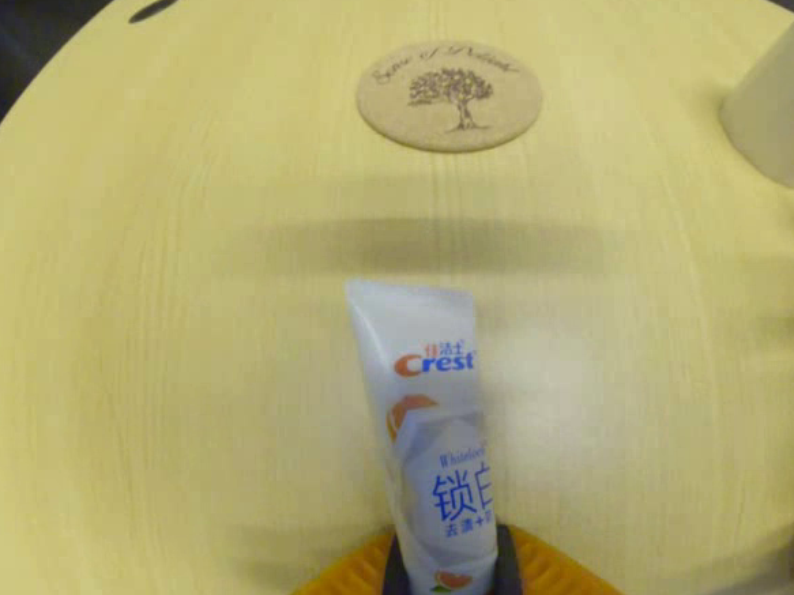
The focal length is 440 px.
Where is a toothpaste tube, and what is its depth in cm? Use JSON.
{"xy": [429, 437], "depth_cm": 10.4}
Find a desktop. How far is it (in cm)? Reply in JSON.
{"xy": [153, 383], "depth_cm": 14.8}
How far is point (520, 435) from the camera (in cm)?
15.3
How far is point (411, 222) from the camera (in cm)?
16.9
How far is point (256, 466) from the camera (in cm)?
14.5
